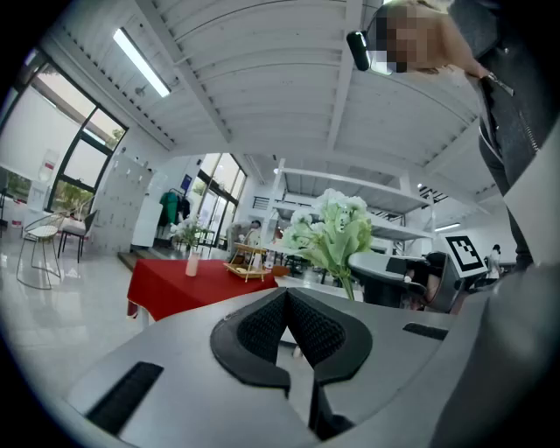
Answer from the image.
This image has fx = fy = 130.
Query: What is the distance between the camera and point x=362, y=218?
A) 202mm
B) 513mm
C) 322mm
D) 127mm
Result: A
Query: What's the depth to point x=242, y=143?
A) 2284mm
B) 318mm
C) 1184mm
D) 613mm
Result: A
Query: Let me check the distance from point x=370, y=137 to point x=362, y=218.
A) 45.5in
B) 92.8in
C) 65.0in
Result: B
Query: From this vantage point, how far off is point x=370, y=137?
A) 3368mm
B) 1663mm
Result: B
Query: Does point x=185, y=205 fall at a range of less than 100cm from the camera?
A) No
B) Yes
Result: A
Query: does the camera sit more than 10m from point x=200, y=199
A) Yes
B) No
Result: B
